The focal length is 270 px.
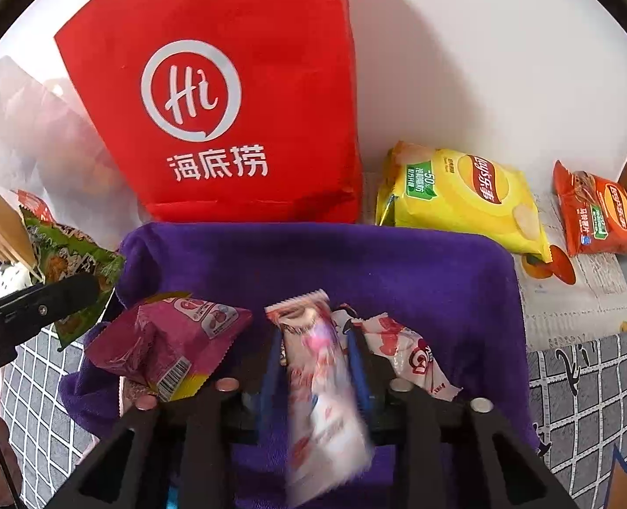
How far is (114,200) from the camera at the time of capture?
244 millimetres

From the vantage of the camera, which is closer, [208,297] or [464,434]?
[464,434]

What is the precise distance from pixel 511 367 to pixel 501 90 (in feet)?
0.884

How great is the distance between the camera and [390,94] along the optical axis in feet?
0.770

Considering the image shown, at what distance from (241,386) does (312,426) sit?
32 millimetres

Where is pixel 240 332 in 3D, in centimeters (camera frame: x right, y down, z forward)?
(-5.1, 5.4, 17.8)

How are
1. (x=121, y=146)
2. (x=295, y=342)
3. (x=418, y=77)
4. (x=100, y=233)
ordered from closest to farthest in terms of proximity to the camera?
(x=295, y=342), (x=121, y=146), (x=418, y=77), (x=100, y=233)

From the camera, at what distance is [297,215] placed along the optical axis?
0.741 ft

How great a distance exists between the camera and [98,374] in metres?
0.157

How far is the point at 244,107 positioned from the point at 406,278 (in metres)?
0.173

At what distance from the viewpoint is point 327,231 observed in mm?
211

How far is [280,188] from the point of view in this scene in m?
0.207

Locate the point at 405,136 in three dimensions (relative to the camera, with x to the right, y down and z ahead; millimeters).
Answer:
(102, -132, 268)

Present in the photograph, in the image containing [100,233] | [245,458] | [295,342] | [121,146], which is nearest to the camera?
[295,342]

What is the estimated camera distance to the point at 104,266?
11.7 cm

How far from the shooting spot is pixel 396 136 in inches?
10.64

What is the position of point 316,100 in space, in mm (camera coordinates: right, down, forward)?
(2, -95, 146)

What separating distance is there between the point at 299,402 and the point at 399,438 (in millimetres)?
44

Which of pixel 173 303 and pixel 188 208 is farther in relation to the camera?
pixel 188 208

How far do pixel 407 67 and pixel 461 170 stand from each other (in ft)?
0.382

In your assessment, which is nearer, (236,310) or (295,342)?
(295,342)

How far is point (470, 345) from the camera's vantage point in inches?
6.31

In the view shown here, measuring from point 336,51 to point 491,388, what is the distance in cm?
22.4
